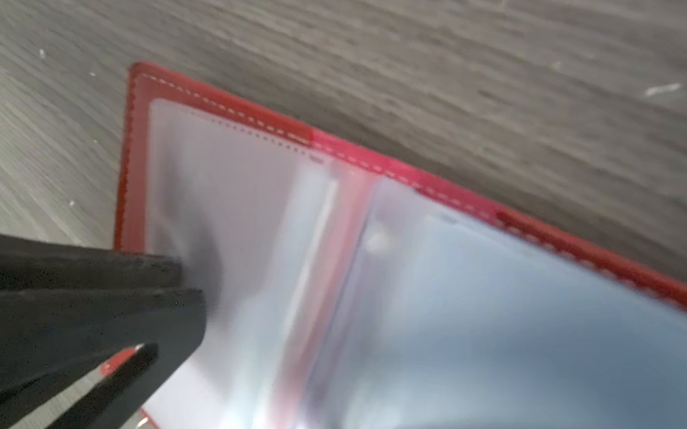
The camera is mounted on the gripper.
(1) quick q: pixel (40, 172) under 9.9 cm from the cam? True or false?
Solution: false
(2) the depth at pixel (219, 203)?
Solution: It's roughly 12.0 cm from the lens.
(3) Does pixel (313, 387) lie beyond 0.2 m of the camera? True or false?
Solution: false
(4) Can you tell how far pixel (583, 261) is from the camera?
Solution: Estimated at 8.2 cm.
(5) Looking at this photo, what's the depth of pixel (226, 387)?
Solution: It's roughly 12.4 cm from the lens.
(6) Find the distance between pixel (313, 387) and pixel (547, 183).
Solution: Looks like 6.6 cm.
